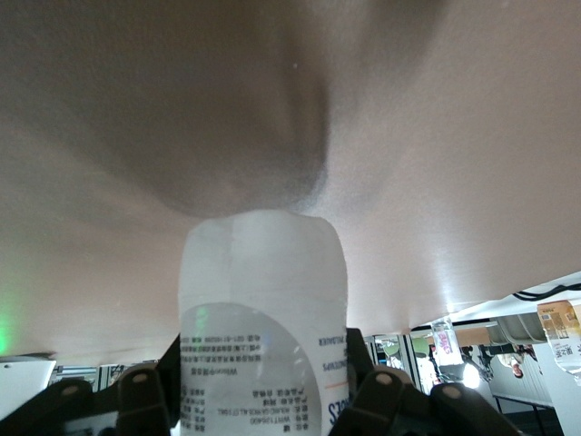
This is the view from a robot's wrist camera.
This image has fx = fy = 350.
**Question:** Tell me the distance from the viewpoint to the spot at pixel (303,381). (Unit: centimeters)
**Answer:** Depth: 11.5 cm.

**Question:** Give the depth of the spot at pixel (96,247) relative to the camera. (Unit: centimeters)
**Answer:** I'd estimate 19.5 cm.

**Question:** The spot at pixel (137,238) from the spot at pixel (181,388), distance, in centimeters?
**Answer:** It comes to 9.1 cm.

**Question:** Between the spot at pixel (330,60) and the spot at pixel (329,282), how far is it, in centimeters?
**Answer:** ~7.7 cm

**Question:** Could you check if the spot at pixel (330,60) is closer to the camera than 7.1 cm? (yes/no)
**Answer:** no

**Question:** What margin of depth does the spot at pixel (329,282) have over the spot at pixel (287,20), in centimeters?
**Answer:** Approximately 5.2 cm.

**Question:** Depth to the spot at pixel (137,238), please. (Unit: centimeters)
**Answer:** 19.0 cm from the camera.

